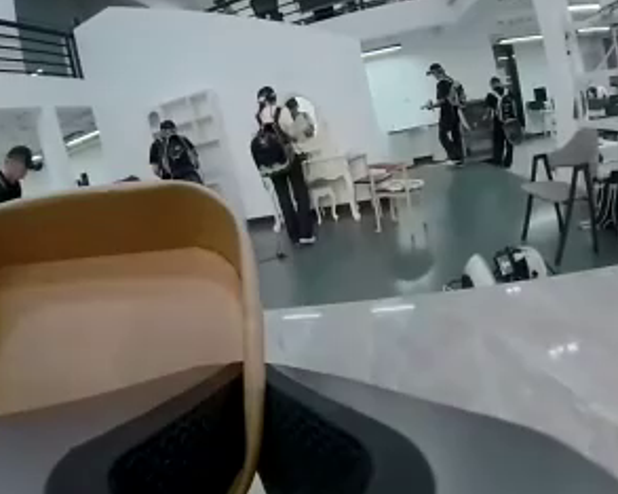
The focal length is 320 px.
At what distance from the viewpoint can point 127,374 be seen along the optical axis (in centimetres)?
13.2

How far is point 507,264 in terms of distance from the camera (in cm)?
143.6

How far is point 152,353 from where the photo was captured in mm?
136

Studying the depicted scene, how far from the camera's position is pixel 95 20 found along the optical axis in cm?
314.9

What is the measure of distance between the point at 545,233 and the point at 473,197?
1.147m

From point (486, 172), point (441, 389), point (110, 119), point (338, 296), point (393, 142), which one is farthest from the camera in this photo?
point (393, 142)

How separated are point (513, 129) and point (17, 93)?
7.015 m

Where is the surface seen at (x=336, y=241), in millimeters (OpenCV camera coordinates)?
(264, -47, 3089)

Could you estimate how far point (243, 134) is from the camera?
3627 mm

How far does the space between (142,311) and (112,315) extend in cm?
1.6

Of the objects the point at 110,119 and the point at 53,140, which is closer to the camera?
the point at 53,140

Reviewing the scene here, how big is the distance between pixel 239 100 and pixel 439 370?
3706 mm

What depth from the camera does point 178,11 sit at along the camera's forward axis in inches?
121.61

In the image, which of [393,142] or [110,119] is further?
[393,142]

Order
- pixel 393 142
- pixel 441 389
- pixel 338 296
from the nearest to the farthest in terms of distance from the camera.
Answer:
pixel 441 389, pixel 338 296, pixel 393 142

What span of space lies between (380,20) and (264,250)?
3.835 meters

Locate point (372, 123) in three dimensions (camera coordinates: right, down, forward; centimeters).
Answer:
(74.5, -137.2, 346.7)

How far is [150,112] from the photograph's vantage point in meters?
3.554

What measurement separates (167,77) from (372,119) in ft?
8.439

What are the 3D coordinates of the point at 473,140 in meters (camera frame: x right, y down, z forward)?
(2.690, -1.639, 4.822)

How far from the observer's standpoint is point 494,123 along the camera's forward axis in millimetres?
4680

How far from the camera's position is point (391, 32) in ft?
13.727
